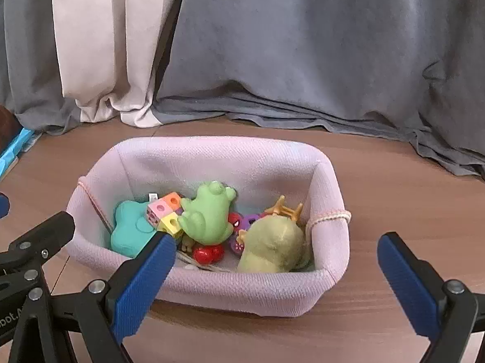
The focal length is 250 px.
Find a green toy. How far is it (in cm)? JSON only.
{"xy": [203, 221], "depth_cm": 21.5}
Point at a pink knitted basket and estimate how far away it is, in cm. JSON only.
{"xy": [264, 169], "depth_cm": 23.9}
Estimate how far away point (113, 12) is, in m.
0.318
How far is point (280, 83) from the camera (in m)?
0.453
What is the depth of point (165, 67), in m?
0.442
